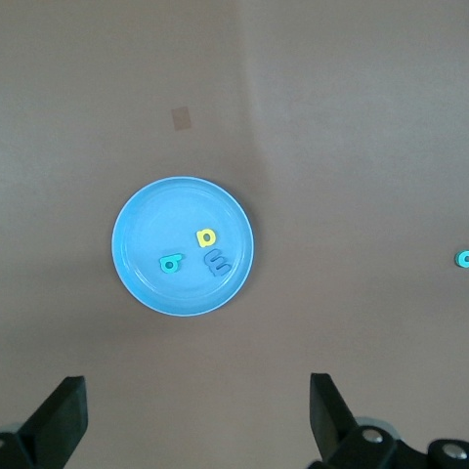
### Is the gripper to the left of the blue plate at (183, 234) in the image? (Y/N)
N.

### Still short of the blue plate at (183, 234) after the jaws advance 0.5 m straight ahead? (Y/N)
N.

